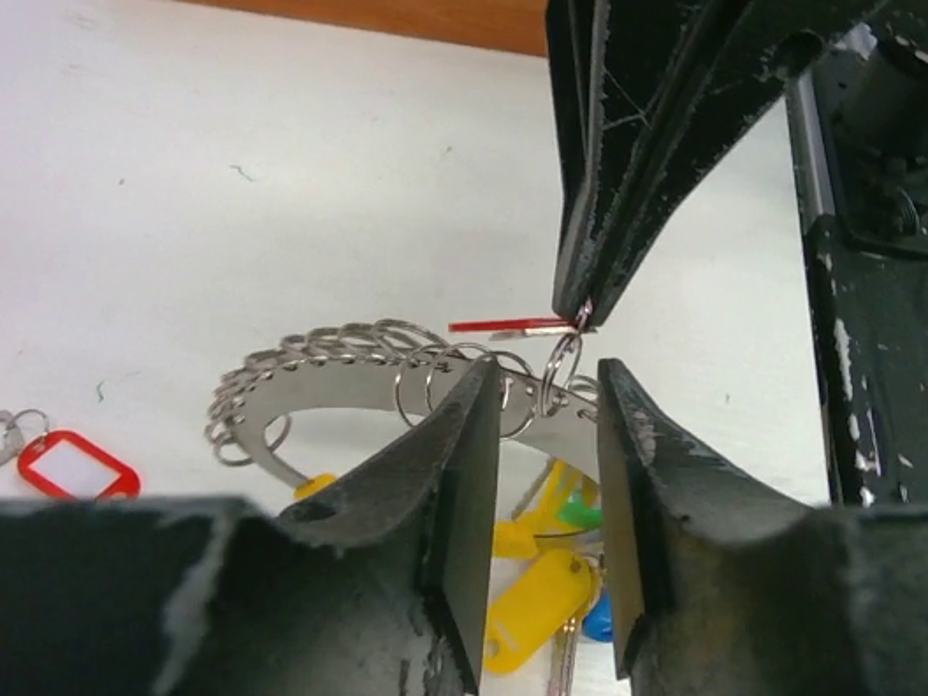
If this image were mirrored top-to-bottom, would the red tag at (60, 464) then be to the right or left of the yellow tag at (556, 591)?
Left

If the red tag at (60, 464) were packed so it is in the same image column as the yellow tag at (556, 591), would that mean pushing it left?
No

